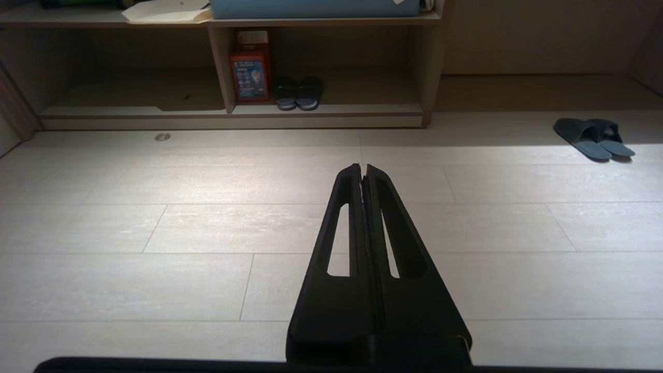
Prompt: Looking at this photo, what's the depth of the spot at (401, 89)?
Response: 152.2 cm

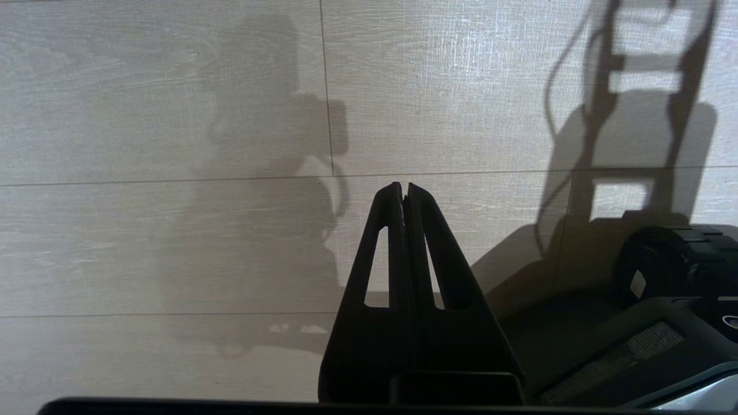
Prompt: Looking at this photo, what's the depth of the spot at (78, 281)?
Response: 51.3 cm

